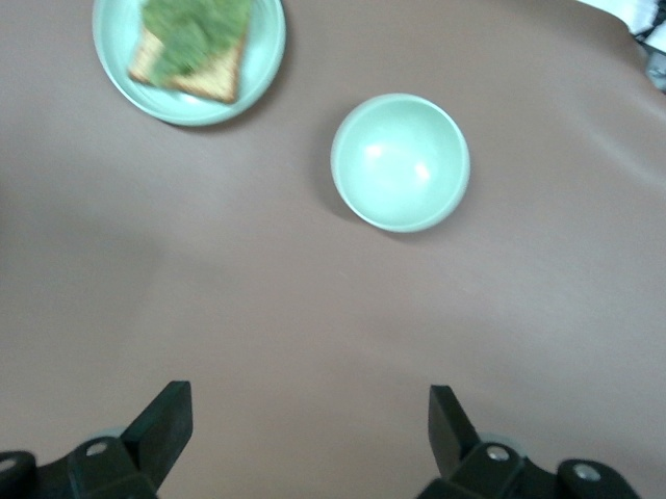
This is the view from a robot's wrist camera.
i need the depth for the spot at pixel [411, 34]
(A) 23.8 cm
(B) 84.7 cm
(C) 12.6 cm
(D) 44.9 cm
D
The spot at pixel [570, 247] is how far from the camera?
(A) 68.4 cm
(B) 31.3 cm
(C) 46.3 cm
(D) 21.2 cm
C
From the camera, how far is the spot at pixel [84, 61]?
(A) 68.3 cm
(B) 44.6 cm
B
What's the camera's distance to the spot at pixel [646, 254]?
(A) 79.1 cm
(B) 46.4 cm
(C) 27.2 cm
B
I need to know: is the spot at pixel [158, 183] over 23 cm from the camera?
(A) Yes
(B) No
A
